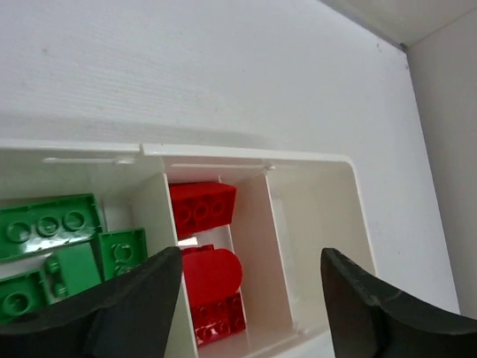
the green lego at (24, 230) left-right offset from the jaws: left 14.5 cm
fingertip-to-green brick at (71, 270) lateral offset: left 11.3 cm
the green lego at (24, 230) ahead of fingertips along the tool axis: 4.6 cm
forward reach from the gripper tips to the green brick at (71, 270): 2.4 cm
